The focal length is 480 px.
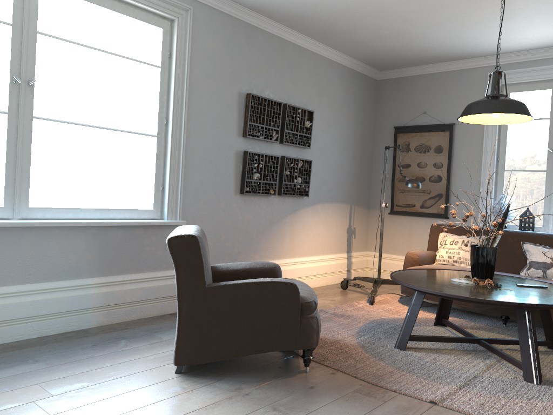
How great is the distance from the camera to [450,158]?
5.69 m

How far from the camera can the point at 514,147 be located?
5313 millimetres

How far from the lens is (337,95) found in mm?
5715

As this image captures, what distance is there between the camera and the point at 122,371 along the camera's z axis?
2683 mm

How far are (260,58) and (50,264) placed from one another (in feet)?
8.89

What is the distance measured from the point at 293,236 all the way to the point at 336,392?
2759 mm

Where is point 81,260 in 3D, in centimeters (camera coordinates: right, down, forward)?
(-140, 40, 343)

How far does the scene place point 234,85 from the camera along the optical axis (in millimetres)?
4453

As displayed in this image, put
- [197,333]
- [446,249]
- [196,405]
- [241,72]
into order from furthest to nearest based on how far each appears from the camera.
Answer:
[446,249]
[241,72]
[197,333]
[196,405]

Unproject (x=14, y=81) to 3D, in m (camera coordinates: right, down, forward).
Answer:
(-1.67, -0.78, 3.07)

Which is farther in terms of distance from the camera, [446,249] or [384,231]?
[384,231]

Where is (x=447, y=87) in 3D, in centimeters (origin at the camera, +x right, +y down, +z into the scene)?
(206, -141, 578)

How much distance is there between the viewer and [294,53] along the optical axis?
5.08 metres

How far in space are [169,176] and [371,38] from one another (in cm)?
265

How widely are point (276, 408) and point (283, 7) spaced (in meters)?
3.43

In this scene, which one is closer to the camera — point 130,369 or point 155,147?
point 130,369

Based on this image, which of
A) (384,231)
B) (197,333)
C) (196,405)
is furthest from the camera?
(384,231)

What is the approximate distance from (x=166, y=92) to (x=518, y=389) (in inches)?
128

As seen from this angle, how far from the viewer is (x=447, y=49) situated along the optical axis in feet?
17.3

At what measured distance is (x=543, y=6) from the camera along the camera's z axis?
3998 millimetres

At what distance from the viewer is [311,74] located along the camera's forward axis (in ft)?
17.5

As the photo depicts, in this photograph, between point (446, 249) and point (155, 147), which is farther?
point (446, 249)

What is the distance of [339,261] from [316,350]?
2769 millimetres
